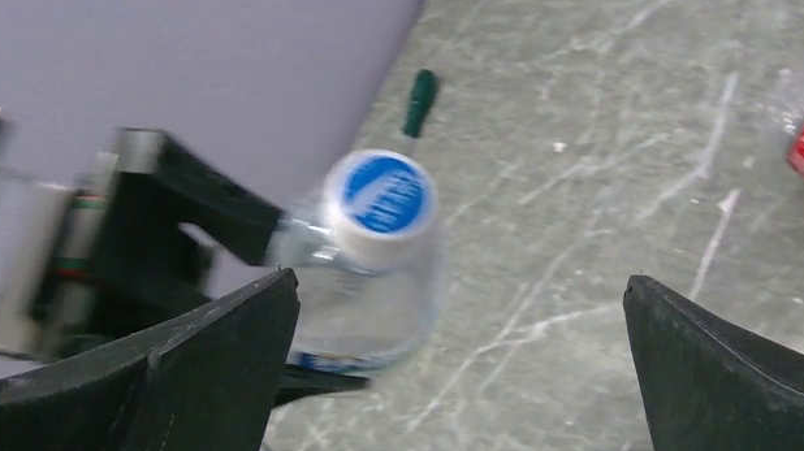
The left/right displacement of the round blue-white plastic cap seen at <379, 189> relative to the tool tip is 22 millimeters to the left.
The round blue-white plastic cap seen at <379, 189> appears at a camera distance of 155 millimeters.
